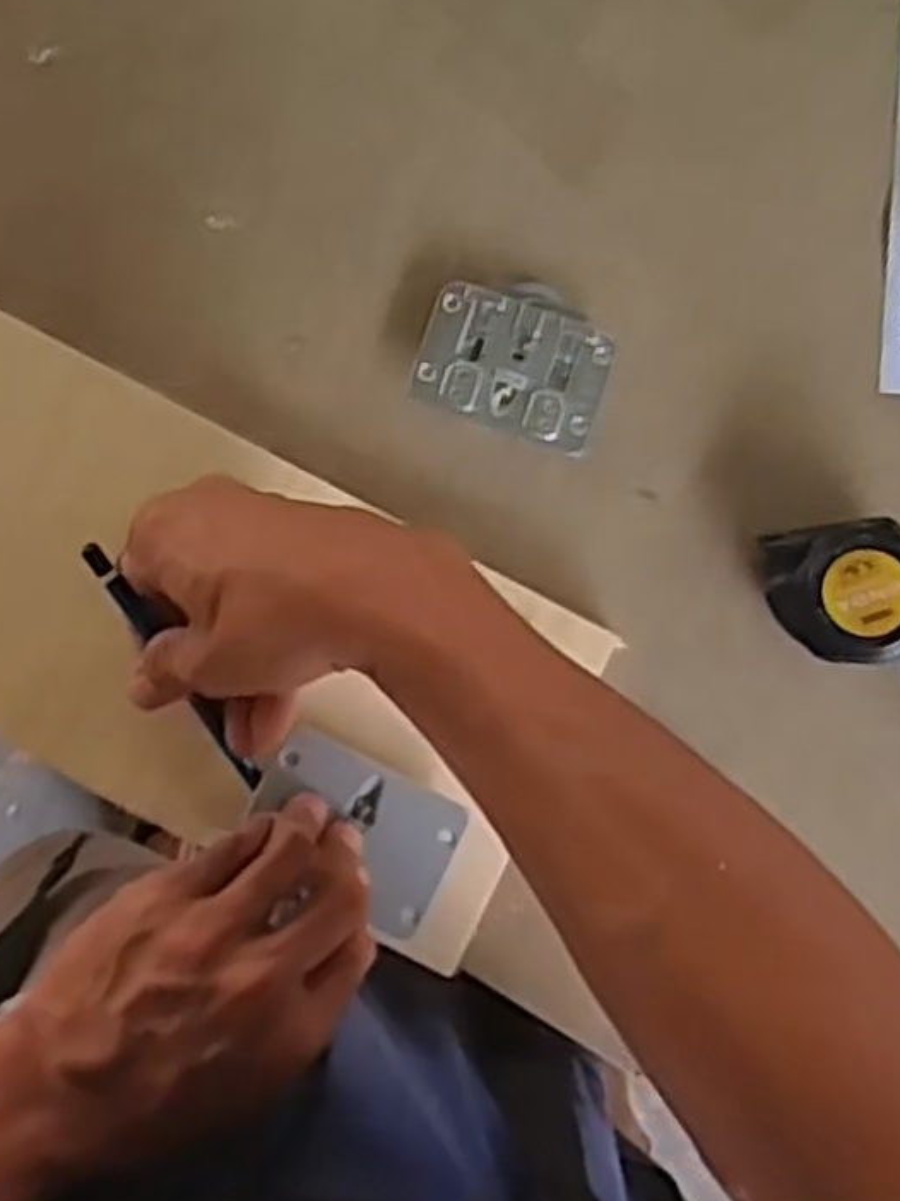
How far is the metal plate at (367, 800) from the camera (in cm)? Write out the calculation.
Endpoints: (256, 786), (444, 883)
Actual size ≈ 8.2 cm
Apparent size = √((444 − 256)² + (883 − 786)²) = 212 px
Focal length ≈ 1230 px
Distance = focal length × actual size ÷ apparent size = 1230 × 8.2 ÷ 212 = 47.6 cm
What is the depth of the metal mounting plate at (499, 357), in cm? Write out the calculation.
Endpoints: (425, 327), (606, 387)
Actual size ≈ 8.2 cm
Apparent size = √((606 − 425)² + (387 − 327)²) = 191 px
Distance = focal length × actual size ÷ apparent size = 1230 × 8.2 ÷ 191 = 52.8 cm
